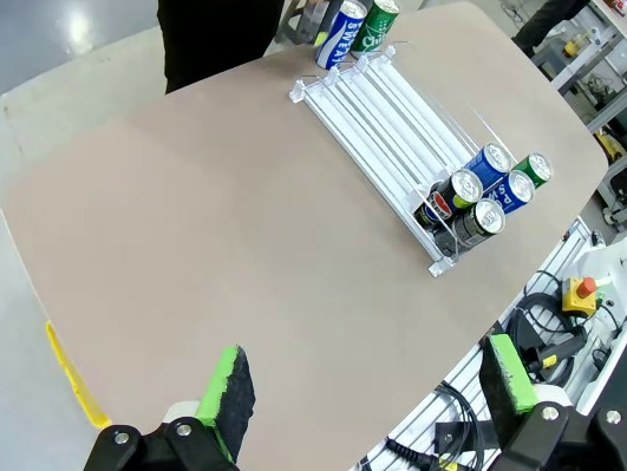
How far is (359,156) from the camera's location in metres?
0.67

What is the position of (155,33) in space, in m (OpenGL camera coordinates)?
(-0.752, 0.941, -1.766)

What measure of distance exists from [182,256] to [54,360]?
0.99 m

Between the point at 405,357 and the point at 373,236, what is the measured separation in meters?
0.18

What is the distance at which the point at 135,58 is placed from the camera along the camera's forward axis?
1.68 meters

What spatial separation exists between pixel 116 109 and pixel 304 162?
127.9cm

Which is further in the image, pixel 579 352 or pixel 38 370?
pixel 38 370

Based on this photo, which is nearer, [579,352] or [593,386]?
[593,386]

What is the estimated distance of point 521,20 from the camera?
106.71 inches

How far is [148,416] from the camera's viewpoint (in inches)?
18.16

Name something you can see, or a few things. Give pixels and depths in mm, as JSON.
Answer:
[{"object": "red stop button", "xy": [580, 292], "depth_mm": 816}, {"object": "rack", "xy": [381, 119], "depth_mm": 718}]

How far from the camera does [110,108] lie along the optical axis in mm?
1562

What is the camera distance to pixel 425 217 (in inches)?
25.06

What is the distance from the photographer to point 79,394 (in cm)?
109.3

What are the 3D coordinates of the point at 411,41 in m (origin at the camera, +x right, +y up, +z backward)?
(0.207, 0.416, -0.839)

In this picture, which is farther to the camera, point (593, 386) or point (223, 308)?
point (593, 386)

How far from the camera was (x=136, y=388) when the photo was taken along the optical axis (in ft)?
1.54

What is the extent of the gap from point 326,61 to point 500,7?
2769 millimetres
